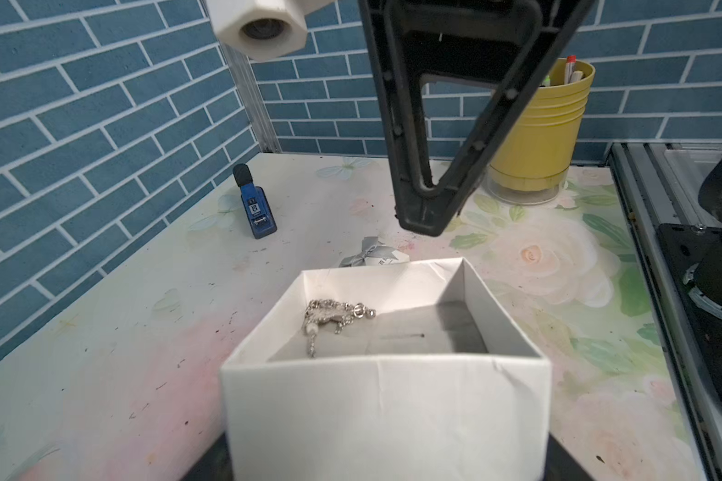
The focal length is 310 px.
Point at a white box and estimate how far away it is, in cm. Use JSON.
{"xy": [437, 417], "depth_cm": 6.5}
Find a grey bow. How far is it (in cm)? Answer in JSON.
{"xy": [373, 248], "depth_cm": 38.9}
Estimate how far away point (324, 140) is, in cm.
72.7
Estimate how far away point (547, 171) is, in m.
0.41
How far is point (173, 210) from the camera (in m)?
0.58
